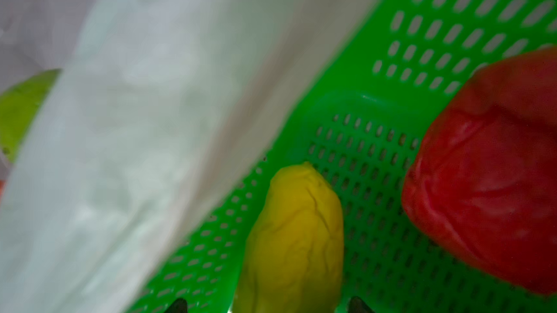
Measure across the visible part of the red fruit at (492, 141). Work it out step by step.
Actual span ~ 6.5 cm
Opposite edges: (492, 64), (492, 275)
Span in pixels = 275 - 64 = 211 px
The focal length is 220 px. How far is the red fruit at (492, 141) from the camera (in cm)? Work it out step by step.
Depth = focal length * actual span / span in pixels = 220 * 6.5 / 211 = 6.8 cm
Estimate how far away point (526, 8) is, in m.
0.069
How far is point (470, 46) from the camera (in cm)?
8.5
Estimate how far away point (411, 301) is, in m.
0.118
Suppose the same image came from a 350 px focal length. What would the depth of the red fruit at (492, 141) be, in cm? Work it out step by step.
Depth = focal length * actual span / span in pixels = 350 * 6.5 / 211 = 10.8 cm
